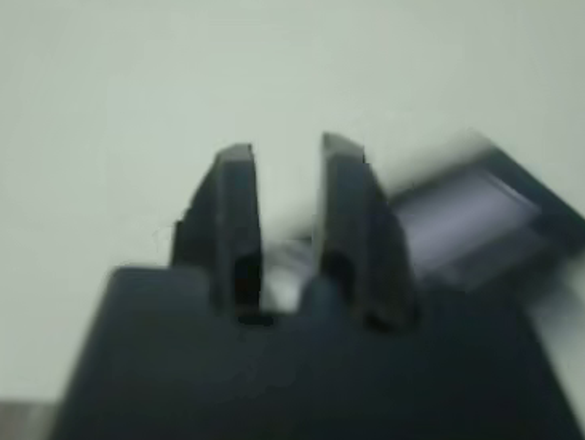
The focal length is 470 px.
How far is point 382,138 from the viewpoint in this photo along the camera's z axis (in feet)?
0.684

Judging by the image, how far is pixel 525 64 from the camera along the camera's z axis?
0.818 ft

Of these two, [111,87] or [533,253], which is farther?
[111,87]

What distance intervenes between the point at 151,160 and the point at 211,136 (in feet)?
0.092

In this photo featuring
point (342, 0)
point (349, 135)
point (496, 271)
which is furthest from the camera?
point (342, 0)

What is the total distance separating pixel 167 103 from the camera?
21.3cm

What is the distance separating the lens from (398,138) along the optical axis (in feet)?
0.685

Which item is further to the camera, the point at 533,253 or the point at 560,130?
the point at 560,130

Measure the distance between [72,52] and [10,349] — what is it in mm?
154

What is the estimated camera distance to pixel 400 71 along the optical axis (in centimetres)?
23.8

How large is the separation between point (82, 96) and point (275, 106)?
8.9 centimetres

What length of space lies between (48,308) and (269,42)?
6.65 inches

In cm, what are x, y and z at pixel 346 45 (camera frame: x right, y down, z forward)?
(2.9, -9.4, 24.9)

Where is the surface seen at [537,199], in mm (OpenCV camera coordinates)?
(88, -8, 170)

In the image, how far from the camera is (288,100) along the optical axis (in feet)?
0.722

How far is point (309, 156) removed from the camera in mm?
199

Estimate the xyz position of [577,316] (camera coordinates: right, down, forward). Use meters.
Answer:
(0.096, 0.032, 0.162)

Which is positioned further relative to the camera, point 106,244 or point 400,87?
point 400,87

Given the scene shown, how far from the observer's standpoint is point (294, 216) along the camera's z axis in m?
0.180

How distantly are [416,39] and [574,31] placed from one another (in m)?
0.097

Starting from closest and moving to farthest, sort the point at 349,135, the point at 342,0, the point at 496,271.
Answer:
1. the point at 496,271
2. the point at 349,135
3. the point at 342,0

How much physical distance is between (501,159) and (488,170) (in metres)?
0.011

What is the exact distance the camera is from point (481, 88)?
0.770ft
